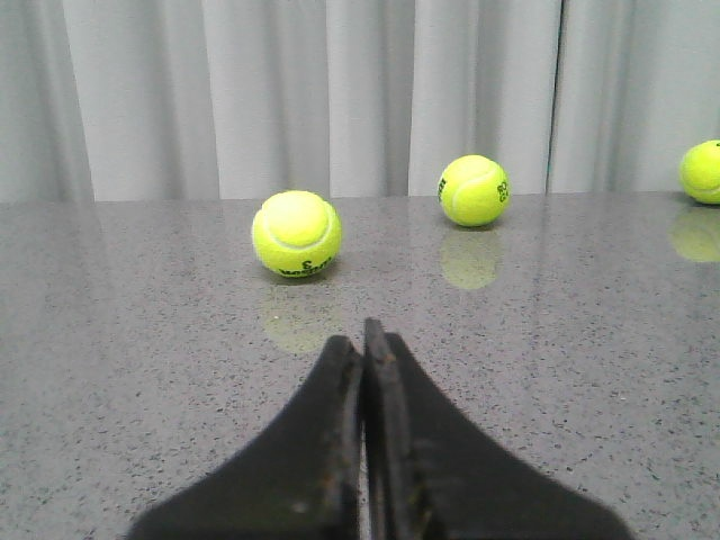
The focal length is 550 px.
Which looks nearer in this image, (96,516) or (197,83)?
(96,516)

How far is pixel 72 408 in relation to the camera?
29.5cm

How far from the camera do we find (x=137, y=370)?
32.9 cm

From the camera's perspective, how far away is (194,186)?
0.70 meters

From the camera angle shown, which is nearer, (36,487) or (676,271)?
(36,487)

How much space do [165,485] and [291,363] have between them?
0.10 m

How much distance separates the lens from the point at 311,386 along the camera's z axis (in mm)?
96

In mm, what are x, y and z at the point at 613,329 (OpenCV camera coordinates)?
(157, 52, 344)

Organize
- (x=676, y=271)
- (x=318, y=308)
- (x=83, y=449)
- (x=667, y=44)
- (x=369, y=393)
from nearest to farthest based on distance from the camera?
(x=369, y=393) < (x=83, y=449) < (x=318, y=308) < (x=676, y=271) < (x=667, y=44)

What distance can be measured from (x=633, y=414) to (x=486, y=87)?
45.9cm

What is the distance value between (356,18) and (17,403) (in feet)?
1.61

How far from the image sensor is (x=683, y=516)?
207 mm

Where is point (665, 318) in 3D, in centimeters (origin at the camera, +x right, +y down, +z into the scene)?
(19.3, 4.7, 35.3)

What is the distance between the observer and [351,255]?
49.5cm

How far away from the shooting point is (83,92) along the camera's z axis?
0.65 meters

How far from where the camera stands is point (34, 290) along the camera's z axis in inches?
18.05

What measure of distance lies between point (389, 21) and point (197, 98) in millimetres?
242

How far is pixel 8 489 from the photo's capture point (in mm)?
240

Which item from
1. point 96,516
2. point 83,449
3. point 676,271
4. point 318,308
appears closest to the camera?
point 96,516

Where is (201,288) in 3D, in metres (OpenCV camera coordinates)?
(-0.127, 0.035, 0.441)

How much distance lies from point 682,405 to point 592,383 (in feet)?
0.14

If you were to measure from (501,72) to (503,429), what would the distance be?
1.569 feet

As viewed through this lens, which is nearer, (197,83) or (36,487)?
(36,487)
